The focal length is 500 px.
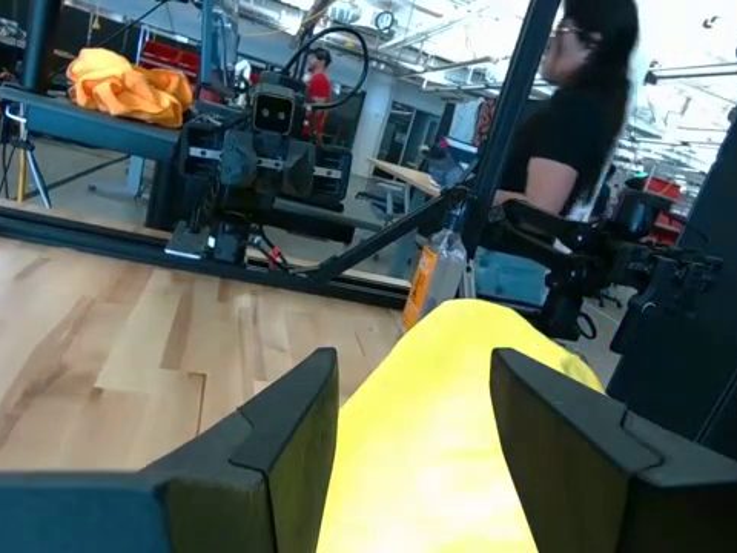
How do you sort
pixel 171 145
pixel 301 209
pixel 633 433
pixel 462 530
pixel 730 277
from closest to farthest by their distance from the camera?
pixel 633 433 → pixel 462 530 → pixel 171 145 → pixel 301 209 → pixel 730 277

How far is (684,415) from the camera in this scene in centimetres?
221.0

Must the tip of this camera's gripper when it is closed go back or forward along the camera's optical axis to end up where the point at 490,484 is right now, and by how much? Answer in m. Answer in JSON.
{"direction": "forward", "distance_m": 0.194}

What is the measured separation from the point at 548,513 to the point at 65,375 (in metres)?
0.436

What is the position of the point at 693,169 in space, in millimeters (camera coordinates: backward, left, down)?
(-4718, -3110, -1022)

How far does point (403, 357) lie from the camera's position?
0.393m

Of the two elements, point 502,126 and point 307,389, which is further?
point 502,126

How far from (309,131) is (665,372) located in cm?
237.2

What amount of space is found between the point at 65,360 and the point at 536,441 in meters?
0.457

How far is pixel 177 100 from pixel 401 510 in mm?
1023

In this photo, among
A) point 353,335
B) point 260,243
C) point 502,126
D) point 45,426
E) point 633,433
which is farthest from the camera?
point 260,243

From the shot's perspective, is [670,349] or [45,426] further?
[670,349]

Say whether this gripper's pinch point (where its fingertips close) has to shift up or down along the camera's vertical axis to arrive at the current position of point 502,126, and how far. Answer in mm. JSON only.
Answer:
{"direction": "up", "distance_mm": 246}

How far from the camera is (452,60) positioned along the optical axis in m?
5.207

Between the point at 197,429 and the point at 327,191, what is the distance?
0.321 meters

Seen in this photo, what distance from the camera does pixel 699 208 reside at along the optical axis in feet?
7.722

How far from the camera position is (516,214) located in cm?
98.1

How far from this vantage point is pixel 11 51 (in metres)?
4.955

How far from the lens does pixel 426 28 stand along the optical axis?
5.181 m

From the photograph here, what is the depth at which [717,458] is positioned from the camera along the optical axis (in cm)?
6.0

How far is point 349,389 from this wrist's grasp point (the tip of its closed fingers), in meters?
0.425

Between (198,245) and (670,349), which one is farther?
(670,349)

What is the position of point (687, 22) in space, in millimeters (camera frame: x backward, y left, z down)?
(-4583, -2961, -2362)

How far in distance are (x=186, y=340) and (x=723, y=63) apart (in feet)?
17.875

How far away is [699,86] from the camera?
4.674m

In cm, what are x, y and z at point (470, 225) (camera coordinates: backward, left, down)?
(-78.2, -16.0, -8.0)

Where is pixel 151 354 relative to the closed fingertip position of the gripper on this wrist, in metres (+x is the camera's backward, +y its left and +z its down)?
(-0.371, 0.221, 0.055)
